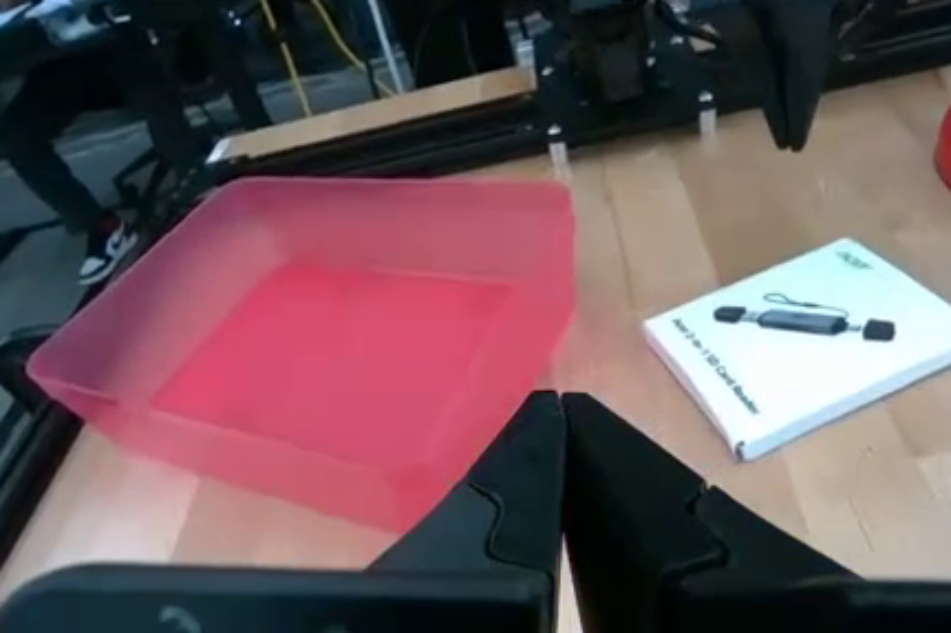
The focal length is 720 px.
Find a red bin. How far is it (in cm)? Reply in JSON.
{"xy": [327, 349], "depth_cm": 42.7}
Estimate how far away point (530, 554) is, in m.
0.060
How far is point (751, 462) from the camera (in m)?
0.298
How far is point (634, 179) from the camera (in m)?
0.483
